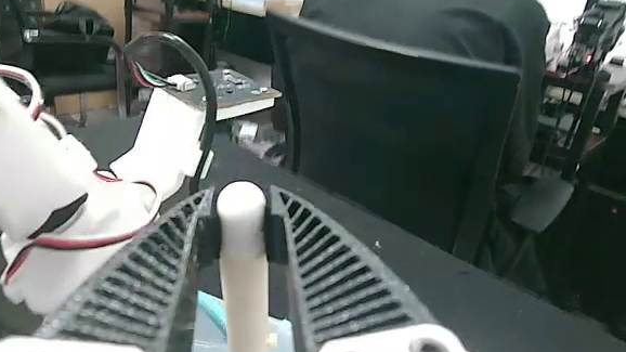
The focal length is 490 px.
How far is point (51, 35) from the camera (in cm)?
167.5
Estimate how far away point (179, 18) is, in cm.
216.5
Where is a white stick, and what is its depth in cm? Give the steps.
Position in the image: (243, 273)
Edge pixels: (221, 282), (268, 280)
Size in pixels = sqrt((268 - 221)^2 + (282 - 280)^2) = 47 px
Real size ≈ 1.2 cm
Distance from the camera = focal length * real size / size in pixels = 490 * 1.2 / 47 = 12.5 cm
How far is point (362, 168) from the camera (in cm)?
75.7
